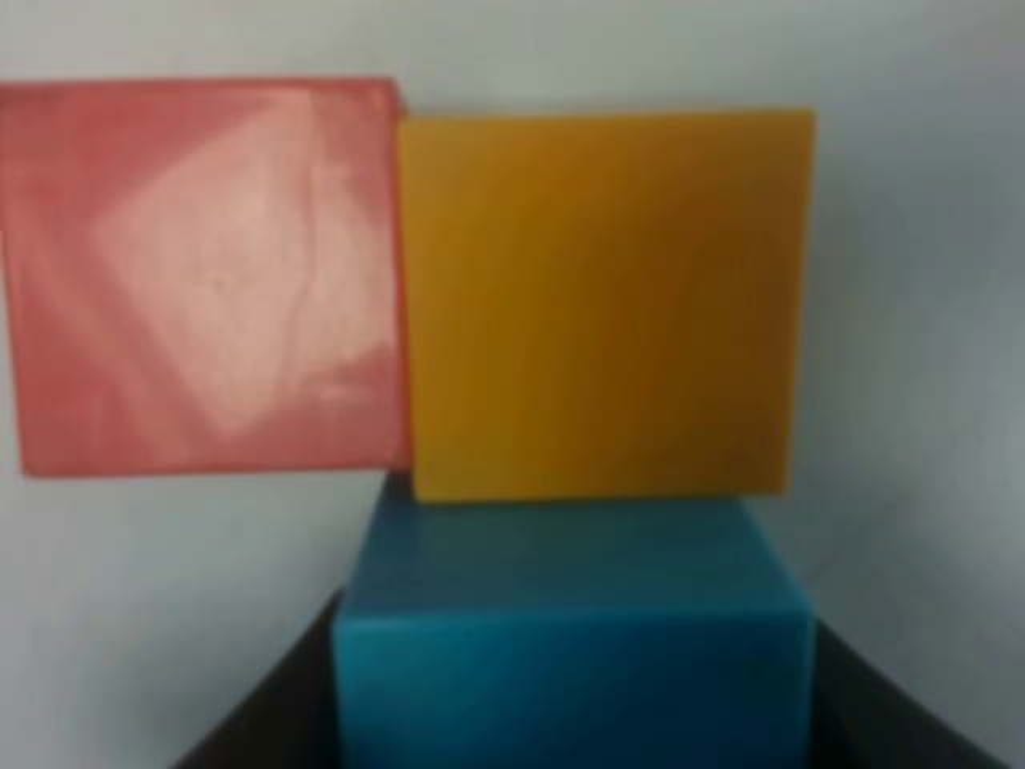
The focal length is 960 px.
Vertically in the frame, which direction is the orange block at (602, 268) from the blue block at (593, 633): down or up? Answer: up
Is the orange block at (602, 268) too wide for a 2.2 centimeters grip? Yes or no? Answer: yes
